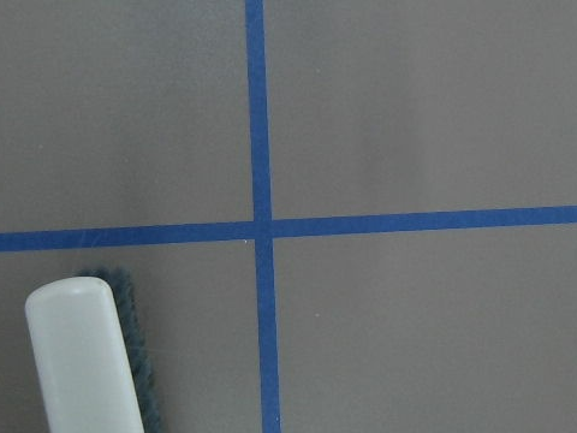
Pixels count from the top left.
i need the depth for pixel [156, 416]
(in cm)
29.4
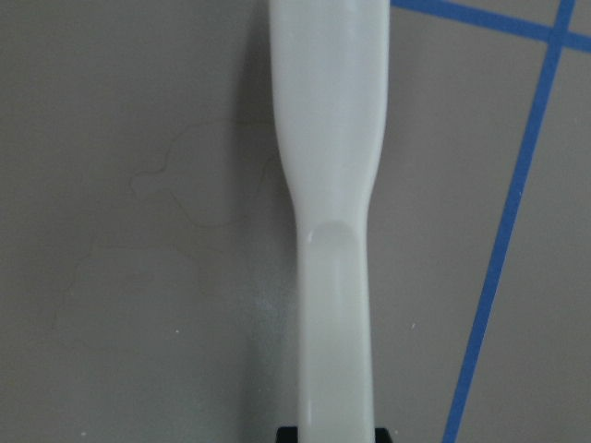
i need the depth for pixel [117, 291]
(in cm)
27.7
